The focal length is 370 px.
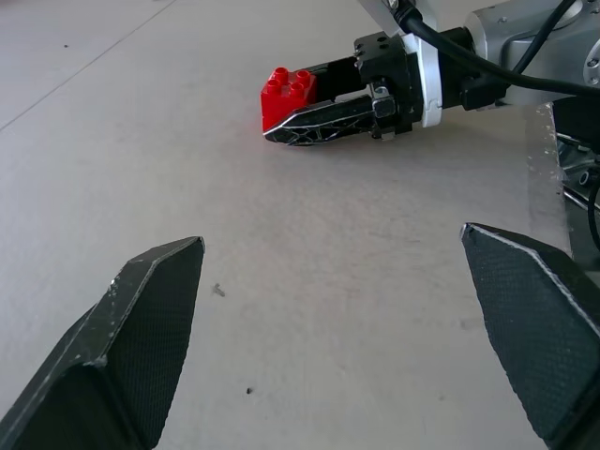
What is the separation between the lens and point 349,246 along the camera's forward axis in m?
0.20

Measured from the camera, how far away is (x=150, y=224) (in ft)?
0.70

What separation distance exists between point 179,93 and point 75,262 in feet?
0.55

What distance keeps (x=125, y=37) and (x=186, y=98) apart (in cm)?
15.3

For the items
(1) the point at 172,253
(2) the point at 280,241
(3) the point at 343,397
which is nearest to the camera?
(1) the point at 172,253

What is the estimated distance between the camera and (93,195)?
0.23 m

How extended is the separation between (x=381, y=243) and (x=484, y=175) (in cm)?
8.2

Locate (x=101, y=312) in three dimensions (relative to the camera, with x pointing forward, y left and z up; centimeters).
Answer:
(6.4, 3.4, -1.5)

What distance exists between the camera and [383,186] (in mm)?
227

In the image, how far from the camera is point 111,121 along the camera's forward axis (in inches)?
11.01

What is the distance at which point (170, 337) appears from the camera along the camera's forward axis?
0.08 meters

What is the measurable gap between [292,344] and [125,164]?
0.17 metres

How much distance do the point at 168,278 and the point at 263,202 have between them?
0.15 meters

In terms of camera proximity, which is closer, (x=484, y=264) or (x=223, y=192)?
(x=484, y=264)

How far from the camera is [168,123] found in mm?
276

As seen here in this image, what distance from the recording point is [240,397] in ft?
0.50

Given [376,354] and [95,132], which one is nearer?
[376,354]

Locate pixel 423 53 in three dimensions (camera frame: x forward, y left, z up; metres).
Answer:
(0.203, -0.068, 0.096)

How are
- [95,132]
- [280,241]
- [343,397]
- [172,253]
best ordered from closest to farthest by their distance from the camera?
1. [172,253]
2. [343,397]
3. [280,241]
4. [95,132]

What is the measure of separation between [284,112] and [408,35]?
88mm

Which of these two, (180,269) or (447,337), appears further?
(447,337)

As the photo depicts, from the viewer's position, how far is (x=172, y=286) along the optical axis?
8.0cm

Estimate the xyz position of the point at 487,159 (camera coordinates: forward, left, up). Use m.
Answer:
(0.232, -0.119, 0.042)
